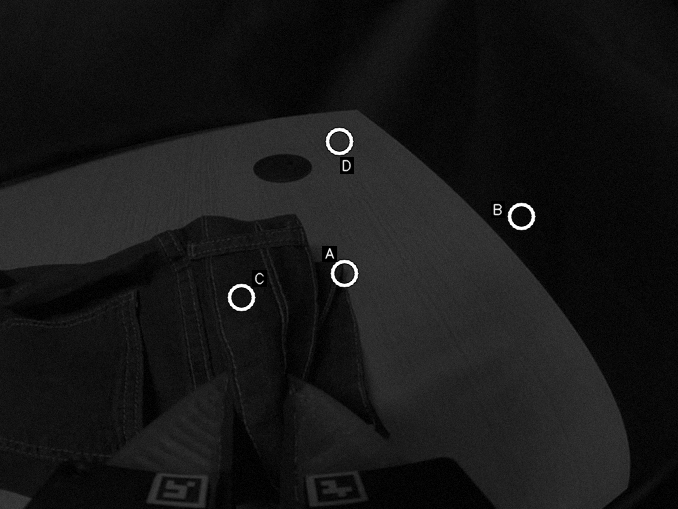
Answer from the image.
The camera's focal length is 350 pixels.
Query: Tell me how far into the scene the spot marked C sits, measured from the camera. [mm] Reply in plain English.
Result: 158 mm from the camera.
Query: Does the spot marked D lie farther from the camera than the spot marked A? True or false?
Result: True
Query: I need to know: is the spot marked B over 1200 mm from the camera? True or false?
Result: False
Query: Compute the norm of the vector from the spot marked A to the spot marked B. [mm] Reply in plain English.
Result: I'd say 549 mm.
